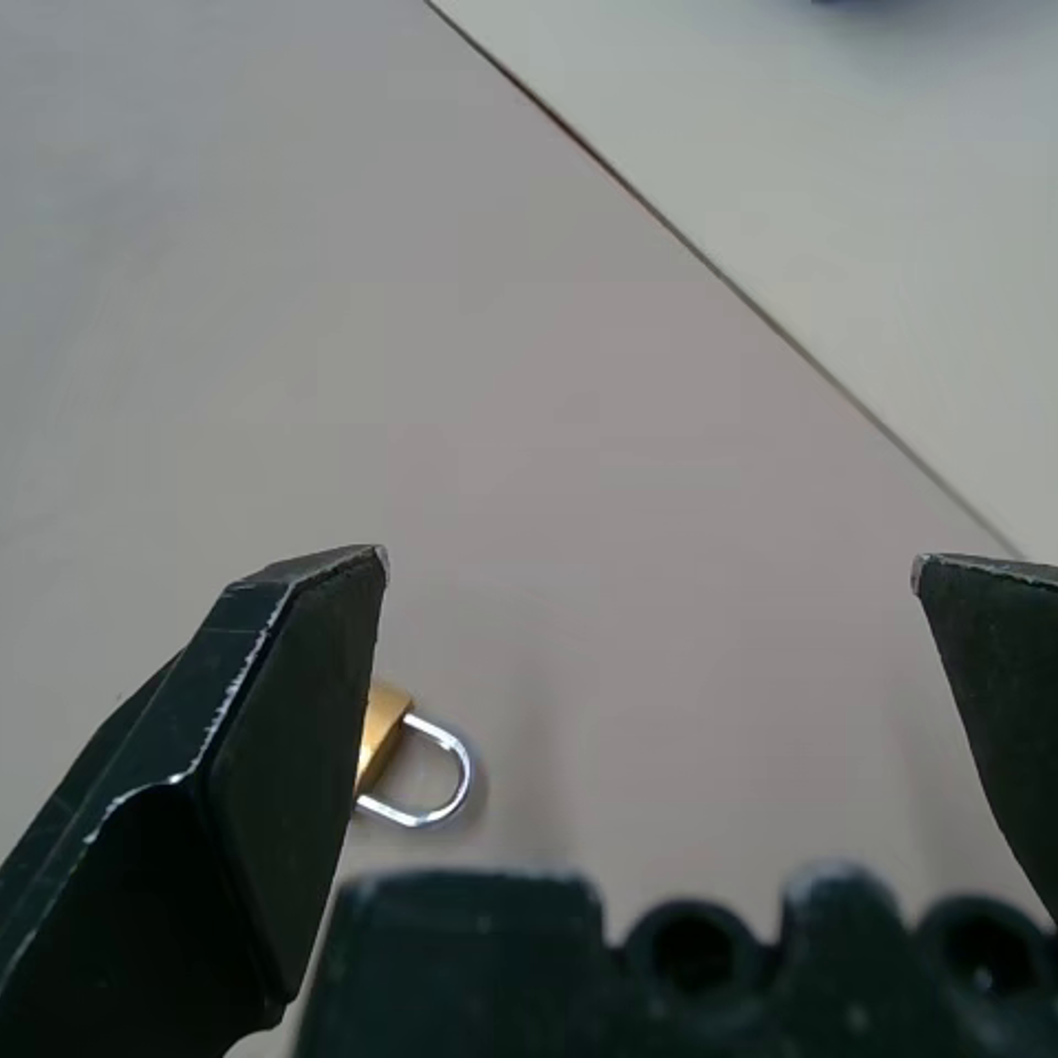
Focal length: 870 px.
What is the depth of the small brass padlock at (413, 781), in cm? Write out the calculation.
True span ≈ 1.8 cm
Edges: (406, 827), (423, 718)
Span in the image = √((423 - 406)² + (827 - 718)²) = 110 px
Depth = focal length · true span / span in the image = 870 · 1.8 / 110 = 14.2 cm
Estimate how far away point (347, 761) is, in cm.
8.5
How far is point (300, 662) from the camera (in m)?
0.073
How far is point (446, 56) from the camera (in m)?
0.264
